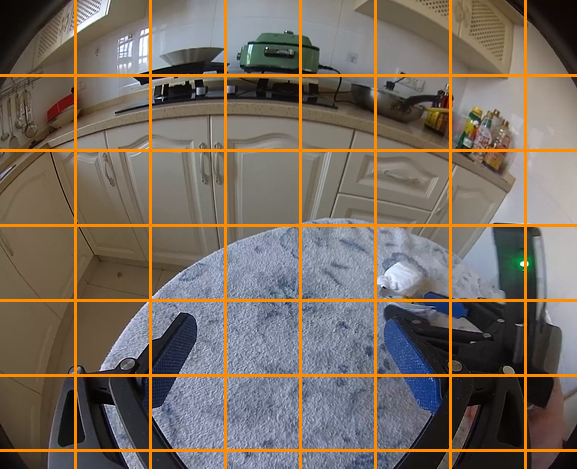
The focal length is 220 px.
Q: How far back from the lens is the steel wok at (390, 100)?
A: Approximately 0.609 m.
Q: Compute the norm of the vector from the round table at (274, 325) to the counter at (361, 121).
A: About 0.581 m, straight-line.
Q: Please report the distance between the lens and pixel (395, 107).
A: 0.623 m or so.
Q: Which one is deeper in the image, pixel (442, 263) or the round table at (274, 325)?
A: Looks like pixel (442, 263).
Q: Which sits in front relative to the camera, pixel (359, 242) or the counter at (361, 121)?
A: That's pixel (359, 242).
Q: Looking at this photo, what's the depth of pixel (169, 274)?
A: Roughly 1.060 m from the viewpoint.
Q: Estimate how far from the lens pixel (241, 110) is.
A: Roughly 0.508 m from the viewpoint.
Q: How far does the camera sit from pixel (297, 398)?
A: It's roughly 0.155 m from the lens.
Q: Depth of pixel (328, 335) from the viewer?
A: 0.198 m from the camera.
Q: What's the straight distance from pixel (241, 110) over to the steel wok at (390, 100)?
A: Just about 0.518 m.
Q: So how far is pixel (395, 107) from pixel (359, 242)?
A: Just about 0.664 m.
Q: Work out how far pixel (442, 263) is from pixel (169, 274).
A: About 1.156 m, straight-line.
